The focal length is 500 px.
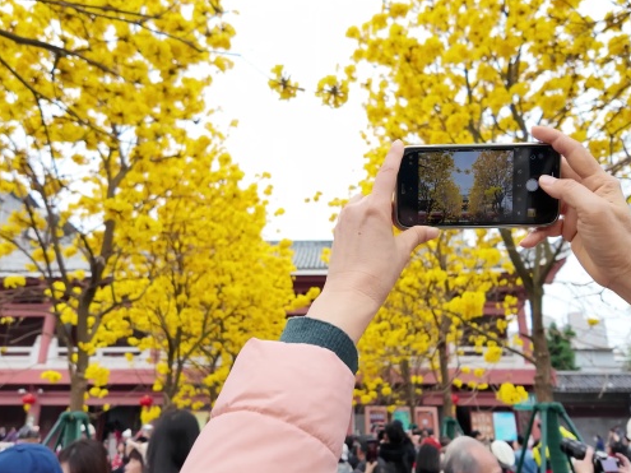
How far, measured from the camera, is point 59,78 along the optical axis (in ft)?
10.9

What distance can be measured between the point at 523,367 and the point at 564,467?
44.9 ft

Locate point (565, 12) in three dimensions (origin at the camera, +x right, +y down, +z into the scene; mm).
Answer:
(1983, -1780, 3989)

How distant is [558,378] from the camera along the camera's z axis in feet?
59.7

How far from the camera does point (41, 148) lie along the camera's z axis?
15.2 feet

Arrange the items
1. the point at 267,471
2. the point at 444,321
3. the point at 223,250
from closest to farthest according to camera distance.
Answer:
the point at 267,471, the point at 223,250, the point at 444,321

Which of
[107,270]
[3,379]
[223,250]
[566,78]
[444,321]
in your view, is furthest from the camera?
[3,379]

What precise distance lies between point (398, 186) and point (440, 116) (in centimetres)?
353

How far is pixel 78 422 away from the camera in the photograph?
472cm

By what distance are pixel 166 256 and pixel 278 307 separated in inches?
137

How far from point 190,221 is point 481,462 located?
16.7 feet

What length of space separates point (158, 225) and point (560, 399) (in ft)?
56.9

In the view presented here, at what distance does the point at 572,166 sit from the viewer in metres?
1.14

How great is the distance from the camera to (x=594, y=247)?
98 cm

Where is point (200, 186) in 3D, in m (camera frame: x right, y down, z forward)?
(-1.41, -0.61, 6.17)

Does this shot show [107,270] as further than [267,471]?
Yes

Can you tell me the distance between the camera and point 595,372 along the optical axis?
762 inches

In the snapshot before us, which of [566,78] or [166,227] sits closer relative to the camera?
[566,78]

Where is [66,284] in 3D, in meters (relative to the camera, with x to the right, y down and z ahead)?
(-2.59, 0.51, 5.22)

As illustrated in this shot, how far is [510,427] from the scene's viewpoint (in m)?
16.0

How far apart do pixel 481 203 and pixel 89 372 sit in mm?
4746

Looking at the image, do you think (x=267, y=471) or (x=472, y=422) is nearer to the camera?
(x=267, y=471)

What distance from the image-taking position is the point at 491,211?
1.20m
